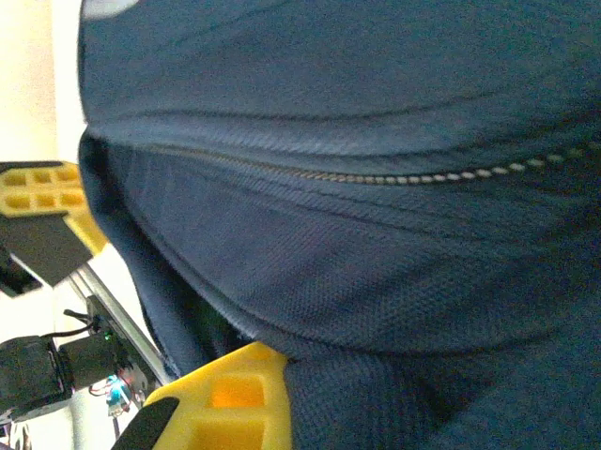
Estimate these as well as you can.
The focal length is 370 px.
Q1. Quick one: depth of pixel x=435, y=321?
1. 3 in
2. 13 in
3. 28 in
4. 6 in
A1. 1

Q2. How far do you reckon pixel x=300, y=372 is from pixel x=437, y=407 (inches)? A rough figure will do.
A2. 1 in.

Q3. So how far away from us is pixel x=300, y=372 in this picture?
1. 3 in
2. 5 in
3. 2 in
4. 9 in
A3. 1

Q4. Tell me how far into the scene pixel x=445, y=266 sits, measured from the camera.
1. 2 in
2. 3 in
A4. 2

Q5. Find the depth of pixel x=315, y=382.
1. 3 in
2. 4 in
A5. 1

